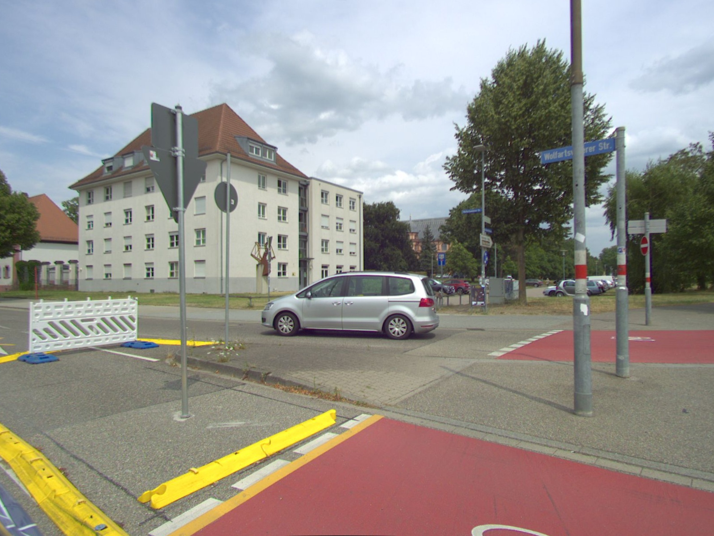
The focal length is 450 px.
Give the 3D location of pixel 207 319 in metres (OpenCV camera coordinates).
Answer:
(-6.14, 2.06, 18.10)

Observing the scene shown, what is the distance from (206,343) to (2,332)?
799cm

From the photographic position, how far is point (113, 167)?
4608 centimetres

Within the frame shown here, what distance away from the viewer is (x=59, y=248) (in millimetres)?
63446

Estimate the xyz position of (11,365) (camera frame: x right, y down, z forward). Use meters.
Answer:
(-6.20, 1.70, 7.82)

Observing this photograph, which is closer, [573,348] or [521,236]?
[573,348]

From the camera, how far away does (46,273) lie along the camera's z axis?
54197mm

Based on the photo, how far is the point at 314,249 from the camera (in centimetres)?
4832

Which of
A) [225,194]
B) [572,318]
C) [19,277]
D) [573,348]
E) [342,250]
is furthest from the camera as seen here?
[19,277]

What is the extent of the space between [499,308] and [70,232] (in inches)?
2640

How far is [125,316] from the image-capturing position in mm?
9796

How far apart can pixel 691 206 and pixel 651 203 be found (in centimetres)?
504

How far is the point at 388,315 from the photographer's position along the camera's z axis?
10.8 metres

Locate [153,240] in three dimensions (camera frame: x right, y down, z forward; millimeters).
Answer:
(-19353, -2510, 41768)

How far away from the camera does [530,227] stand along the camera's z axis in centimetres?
2165

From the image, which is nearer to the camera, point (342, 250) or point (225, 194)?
point (225, 194)

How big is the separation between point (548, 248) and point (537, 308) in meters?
3.39

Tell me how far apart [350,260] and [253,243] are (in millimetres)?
16545

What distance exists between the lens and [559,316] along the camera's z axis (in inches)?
684

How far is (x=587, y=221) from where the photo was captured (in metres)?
4.64

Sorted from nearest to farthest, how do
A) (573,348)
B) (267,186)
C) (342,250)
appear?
(573,348)
(267,186)
(342,250)

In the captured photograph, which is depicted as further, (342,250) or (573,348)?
(342,250)

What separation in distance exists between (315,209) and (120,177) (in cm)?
1978
